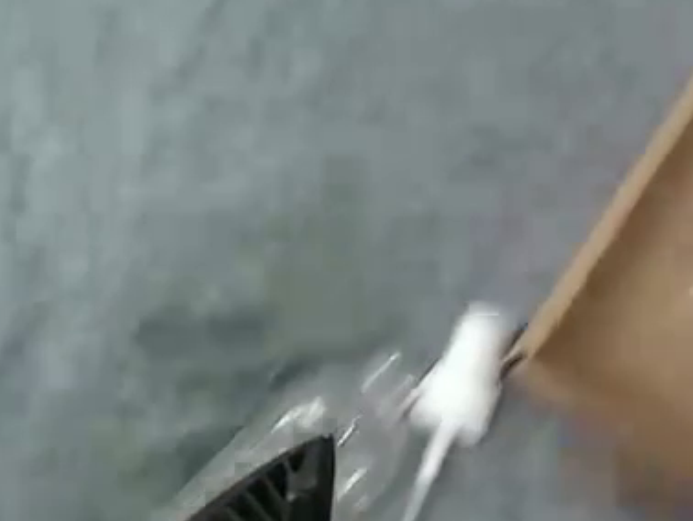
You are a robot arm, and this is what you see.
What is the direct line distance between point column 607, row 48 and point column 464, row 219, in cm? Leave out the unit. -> 9.1
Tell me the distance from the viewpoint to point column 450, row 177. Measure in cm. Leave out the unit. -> 30.5
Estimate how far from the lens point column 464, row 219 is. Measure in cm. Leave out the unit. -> 29.9
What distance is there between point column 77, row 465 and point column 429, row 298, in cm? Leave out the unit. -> 13.2
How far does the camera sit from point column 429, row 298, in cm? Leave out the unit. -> 29.0
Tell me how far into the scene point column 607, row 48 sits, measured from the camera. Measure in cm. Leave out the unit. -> 32.1
